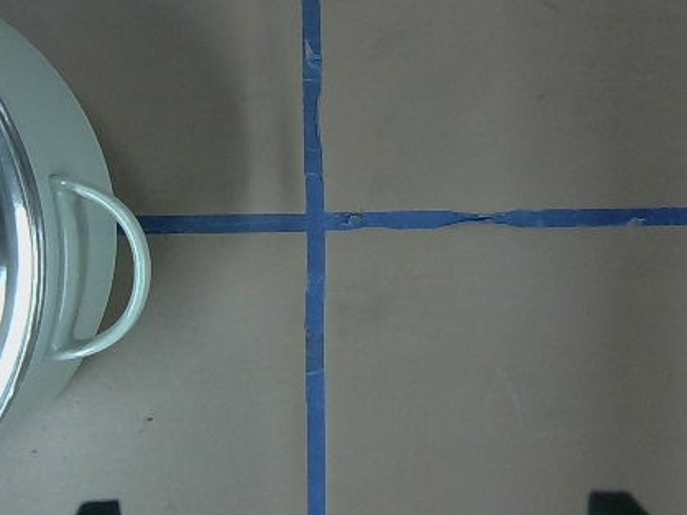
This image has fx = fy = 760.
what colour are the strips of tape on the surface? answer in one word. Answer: blue
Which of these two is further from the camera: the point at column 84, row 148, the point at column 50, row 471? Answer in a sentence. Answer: The point at column 50, row 471 sits farther back.
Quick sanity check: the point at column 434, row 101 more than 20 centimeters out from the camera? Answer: Yes.
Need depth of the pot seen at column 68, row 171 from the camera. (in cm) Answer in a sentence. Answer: It's about 30.7 centimeters away.
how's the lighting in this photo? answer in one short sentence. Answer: the lighting is fairly dim, with soft shadows on the surface.
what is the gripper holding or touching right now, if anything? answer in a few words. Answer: nothing visible
